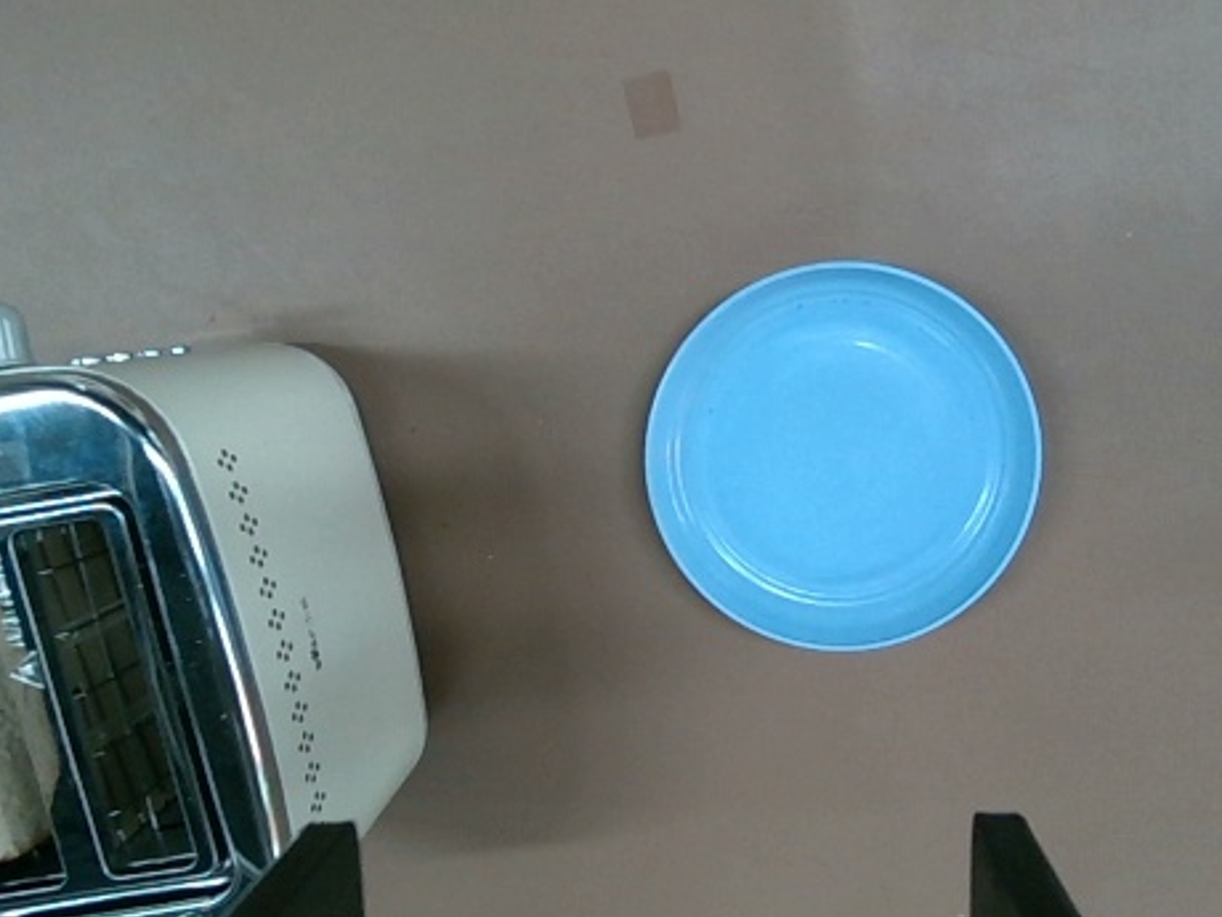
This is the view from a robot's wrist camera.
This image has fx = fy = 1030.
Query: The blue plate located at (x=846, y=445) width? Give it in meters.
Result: 0.198 m.
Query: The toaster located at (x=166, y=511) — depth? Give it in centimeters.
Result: 36.7 cm.
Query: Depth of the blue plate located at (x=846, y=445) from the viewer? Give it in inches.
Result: 20.9 in.
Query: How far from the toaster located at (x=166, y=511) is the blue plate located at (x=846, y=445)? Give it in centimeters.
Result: 31.0 cm.
